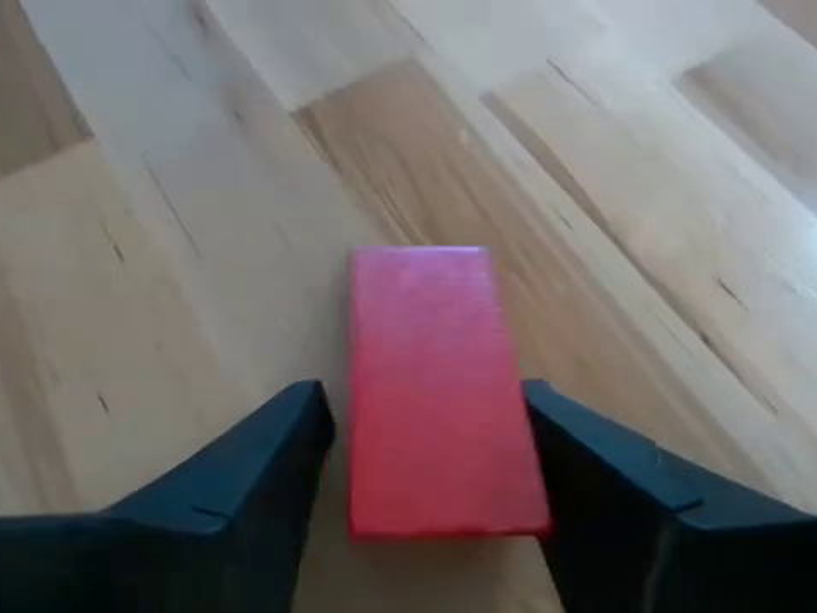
Q: distance gripper fingertips→the red block located at 438,392?
A: 26 millimeters
